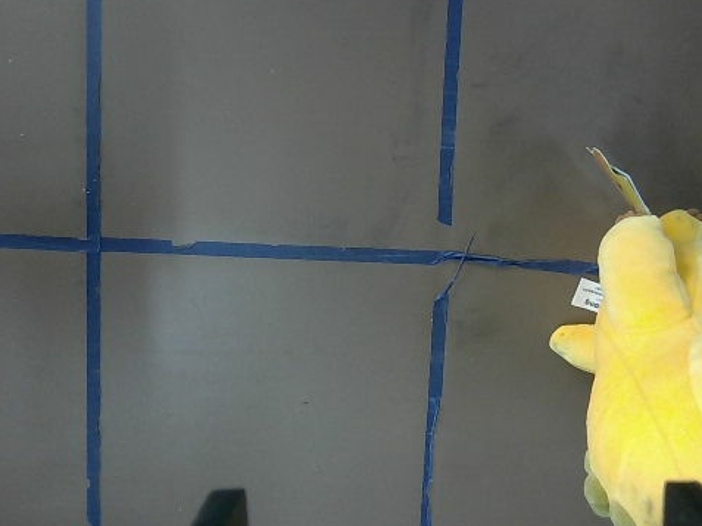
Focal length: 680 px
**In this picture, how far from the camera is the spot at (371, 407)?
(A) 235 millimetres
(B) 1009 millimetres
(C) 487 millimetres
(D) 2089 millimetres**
C

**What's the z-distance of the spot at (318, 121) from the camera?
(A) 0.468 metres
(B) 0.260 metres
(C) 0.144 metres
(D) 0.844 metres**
A

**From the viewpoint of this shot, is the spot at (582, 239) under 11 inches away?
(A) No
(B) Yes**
A

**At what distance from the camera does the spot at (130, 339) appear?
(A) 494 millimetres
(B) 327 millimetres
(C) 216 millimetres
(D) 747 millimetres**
A

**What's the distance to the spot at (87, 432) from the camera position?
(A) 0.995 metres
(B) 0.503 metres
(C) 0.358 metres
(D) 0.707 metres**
B

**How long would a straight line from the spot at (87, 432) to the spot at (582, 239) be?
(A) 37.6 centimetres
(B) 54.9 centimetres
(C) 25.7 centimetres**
A

